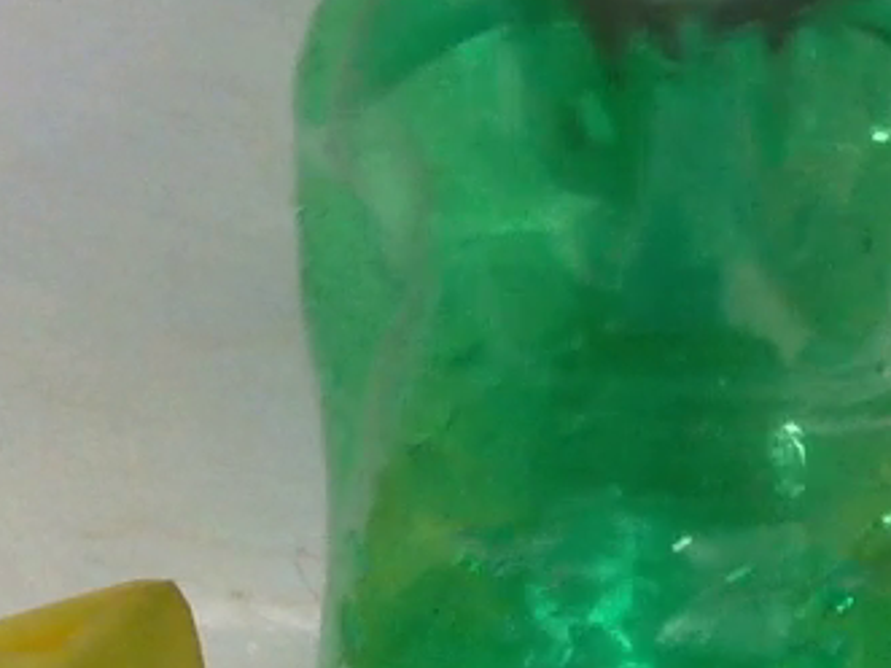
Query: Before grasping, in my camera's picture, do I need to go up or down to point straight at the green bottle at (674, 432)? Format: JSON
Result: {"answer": "up"}
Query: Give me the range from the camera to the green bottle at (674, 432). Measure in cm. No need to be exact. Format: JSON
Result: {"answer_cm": 7}
